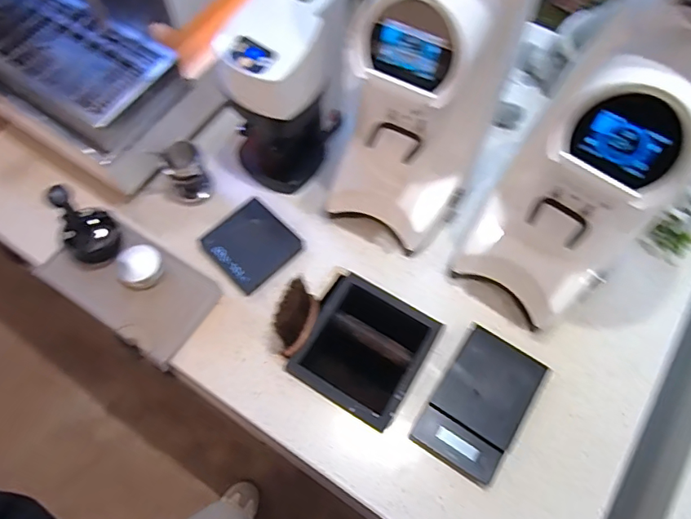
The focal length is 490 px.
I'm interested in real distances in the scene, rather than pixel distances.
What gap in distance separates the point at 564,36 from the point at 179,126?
65.5 centimetres

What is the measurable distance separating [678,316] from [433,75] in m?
0.537

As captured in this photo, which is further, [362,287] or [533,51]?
[533,51]

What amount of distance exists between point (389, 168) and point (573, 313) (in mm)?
337

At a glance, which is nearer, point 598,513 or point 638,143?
point 638,143

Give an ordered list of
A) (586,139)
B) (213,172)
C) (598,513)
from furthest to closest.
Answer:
1. (213,172)
2. (598,513)
3. (586,139)

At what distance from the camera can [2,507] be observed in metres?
0.285

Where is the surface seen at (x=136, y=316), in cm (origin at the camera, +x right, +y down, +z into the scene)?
(-31.0, 8.4, 71.7)

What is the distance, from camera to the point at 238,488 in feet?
4.146

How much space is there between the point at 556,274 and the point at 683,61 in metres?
0.288

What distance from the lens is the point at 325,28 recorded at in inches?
25.21

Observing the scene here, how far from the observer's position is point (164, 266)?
744mm

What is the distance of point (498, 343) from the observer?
2.304 feet

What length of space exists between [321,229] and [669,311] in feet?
1.746

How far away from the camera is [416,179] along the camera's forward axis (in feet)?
2.407

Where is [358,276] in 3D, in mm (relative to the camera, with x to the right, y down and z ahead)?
(19, 26, 765)

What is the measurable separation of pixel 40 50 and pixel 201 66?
9.17 inches

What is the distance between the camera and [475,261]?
733mm

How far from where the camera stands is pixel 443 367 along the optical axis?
0.708 meters

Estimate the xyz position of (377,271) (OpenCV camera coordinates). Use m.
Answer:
(0.049, 0.019, 0.777)

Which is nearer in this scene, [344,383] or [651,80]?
[651,80]

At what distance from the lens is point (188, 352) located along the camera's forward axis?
2.312ft

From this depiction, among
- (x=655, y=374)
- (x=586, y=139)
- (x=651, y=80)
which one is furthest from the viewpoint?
(x=655, y=374)
